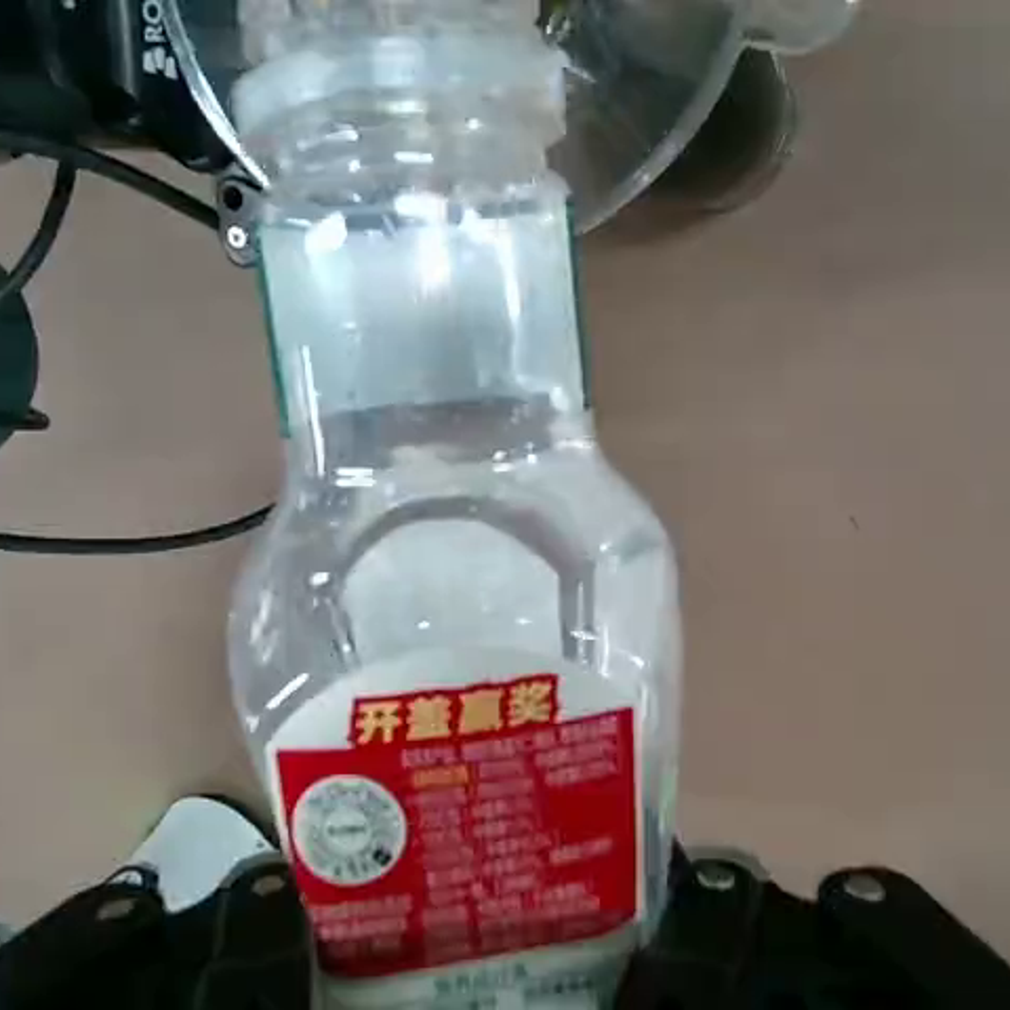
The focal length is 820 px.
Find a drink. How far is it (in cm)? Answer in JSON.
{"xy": [449, 634], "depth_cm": 9.6}
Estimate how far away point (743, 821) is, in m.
0.61
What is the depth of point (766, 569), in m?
0.54
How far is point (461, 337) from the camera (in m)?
0.10
